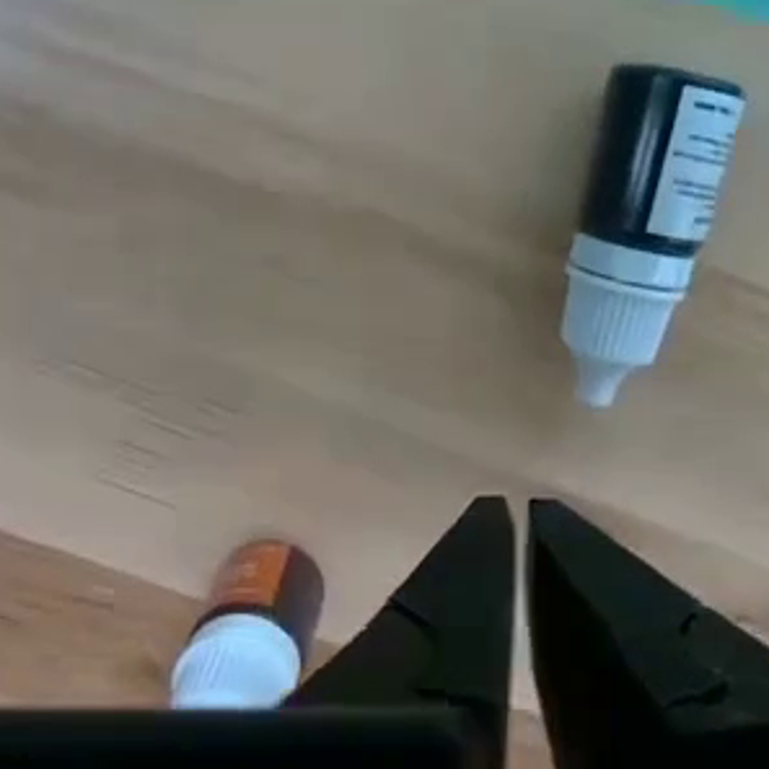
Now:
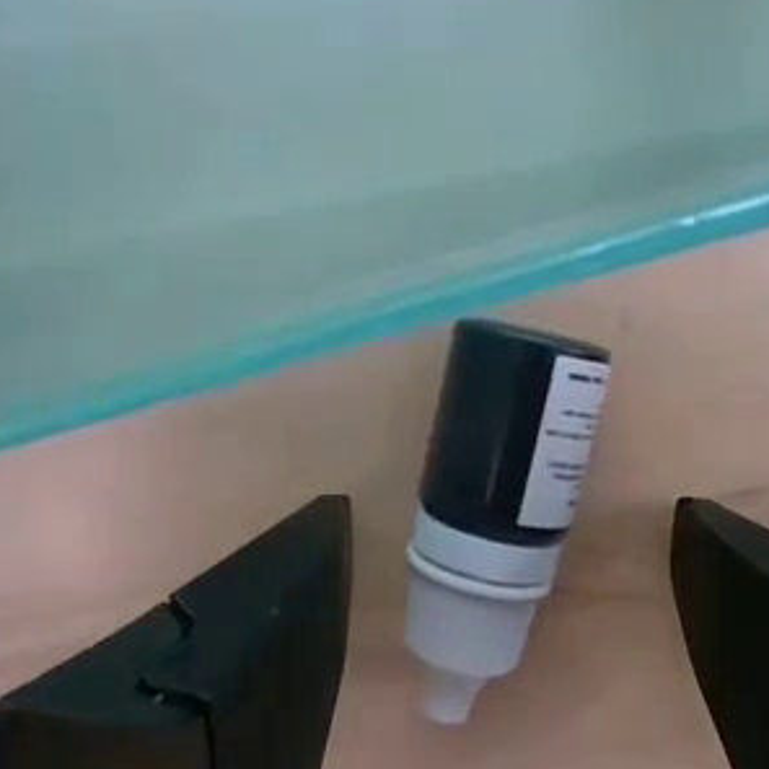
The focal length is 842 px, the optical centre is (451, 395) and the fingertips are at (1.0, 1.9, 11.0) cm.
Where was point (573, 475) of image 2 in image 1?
[701, 194]
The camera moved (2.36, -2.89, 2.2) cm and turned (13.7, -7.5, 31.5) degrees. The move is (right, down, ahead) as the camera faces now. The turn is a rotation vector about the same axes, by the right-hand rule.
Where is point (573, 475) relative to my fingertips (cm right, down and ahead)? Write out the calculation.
Match in image 1: (701, 194)
Lens distortion: small
Corrected for the turn = (701, 194) rotated by (-13.7, 7.5, -31.5) degrees = (717, 257)
Shift in y = 257 - 475 = -218 px
Pixels from centre = 257 - 395 = -138 px
Depth = (focal length * move down - pixels from centre * move ahead) / shift = (842 * (-2.89) - (-138) * 2.2) / (-218) = (-2433.38 - (-303.6)) / (-218) = -2129.78 / (-218) = 9.8 cm
Right of the camera = (x - centre x) * depth / focal length = (573 - 451) * 9.8 / 842 = 1.4 cm
Down from the camera = (y - centre y) * depth / focal length = (475 - 395) * 9.8 / 842 = 0.9 cm
Offset = (right, down, depth) - fingertips = (1.4, 0.9, 9.8) - (1.0, 1.9, 11.0) = (0.4, -1.0, -1.2) cm
Between the fingers? maybe
